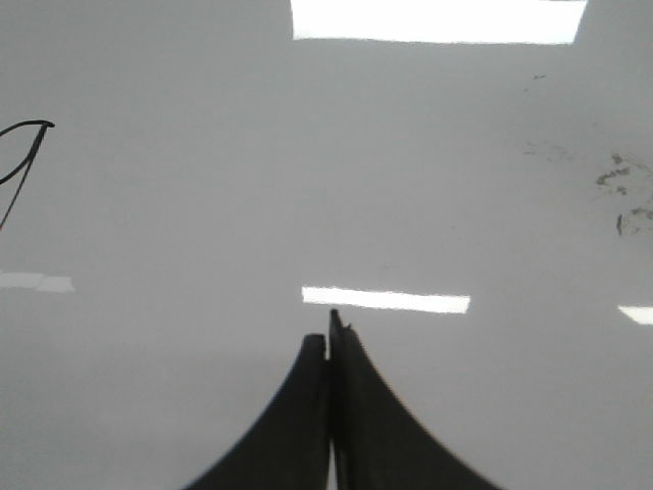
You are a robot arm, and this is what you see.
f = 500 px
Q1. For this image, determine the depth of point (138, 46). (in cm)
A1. ~37.8 cm

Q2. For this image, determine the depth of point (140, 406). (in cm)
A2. ~33.2 cm

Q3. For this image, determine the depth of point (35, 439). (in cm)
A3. ~33.0 cm

